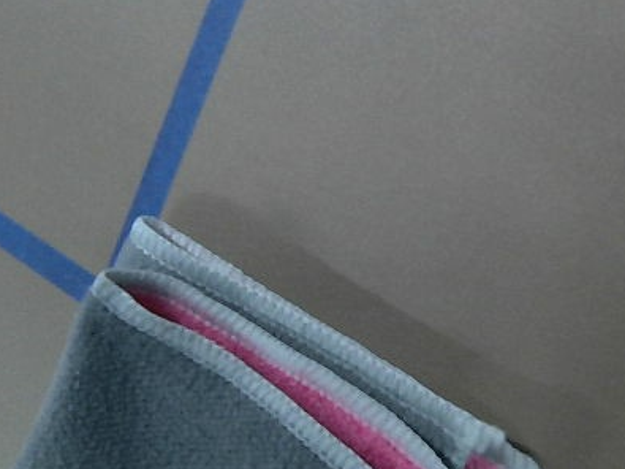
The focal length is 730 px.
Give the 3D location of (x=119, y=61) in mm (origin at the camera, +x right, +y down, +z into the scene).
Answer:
(-54, -49, 215)

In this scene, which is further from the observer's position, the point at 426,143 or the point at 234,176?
the point at 234,176

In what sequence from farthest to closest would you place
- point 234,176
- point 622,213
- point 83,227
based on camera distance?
1. point 83,227
2. point 234,176
3. point 622,213

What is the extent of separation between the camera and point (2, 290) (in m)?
0.238

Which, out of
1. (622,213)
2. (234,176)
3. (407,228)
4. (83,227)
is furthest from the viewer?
(83,227)

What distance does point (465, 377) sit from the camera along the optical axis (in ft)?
0.557

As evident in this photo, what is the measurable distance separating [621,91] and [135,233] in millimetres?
125

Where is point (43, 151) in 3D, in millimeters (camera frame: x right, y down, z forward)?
(-81, -25, 229)

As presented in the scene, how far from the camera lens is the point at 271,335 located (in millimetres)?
181

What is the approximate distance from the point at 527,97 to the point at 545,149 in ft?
0.041

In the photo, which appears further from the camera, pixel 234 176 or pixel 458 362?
pixel 234 176

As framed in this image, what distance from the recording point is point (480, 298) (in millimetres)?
168

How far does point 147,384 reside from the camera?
0.186 m

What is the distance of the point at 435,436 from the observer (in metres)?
0.162

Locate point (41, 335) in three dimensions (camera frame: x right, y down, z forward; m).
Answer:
(-0.083, 0.031, 0.231)

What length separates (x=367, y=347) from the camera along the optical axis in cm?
18.1

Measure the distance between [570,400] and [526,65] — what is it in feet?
0.249

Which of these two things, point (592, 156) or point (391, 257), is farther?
point (391, 257)

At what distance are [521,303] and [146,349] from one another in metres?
0.092

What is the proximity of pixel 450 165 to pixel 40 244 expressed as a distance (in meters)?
0.131

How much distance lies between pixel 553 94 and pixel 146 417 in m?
0.126

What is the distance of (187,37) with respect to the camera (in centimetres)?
20.4

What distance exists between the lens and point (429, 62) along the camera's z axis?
173mm
